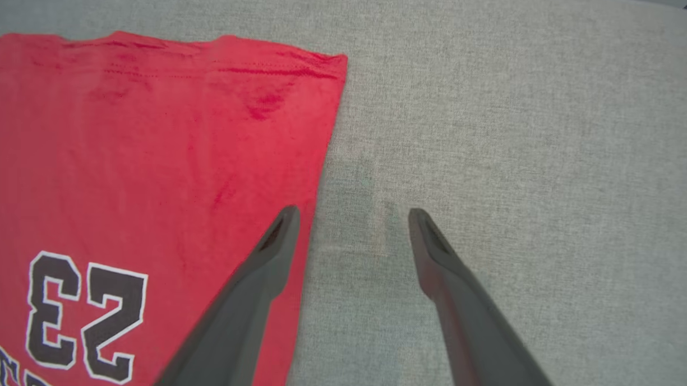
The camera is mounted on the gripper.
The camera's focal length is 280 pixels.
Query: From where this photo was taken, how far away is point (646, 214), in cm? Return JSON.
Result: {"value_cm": 15.8}
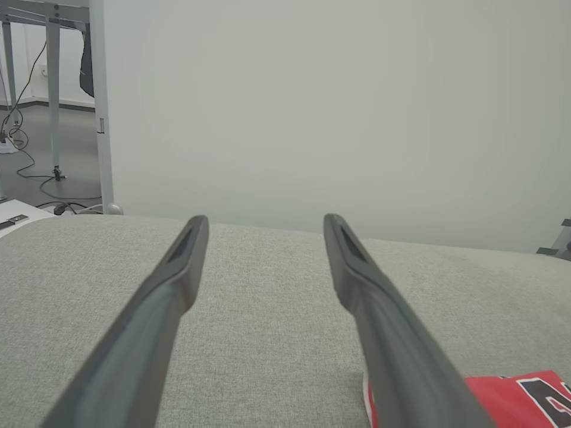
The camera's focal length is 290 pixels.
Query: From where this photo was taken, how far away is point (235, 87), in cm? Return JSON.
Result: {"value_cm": 54.4}
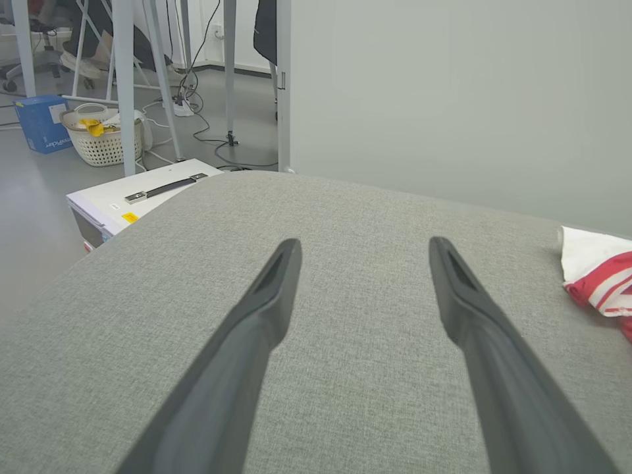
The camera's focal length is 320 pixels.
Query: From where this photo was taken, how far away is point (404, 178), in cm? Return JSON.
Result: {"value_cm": 63.6}
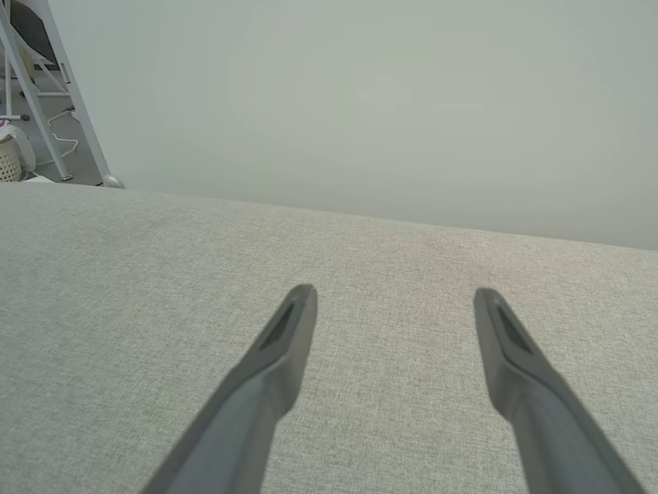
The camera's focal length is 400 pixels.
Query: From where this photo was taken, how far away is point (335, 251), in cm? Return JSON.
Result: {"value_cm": 36.3}
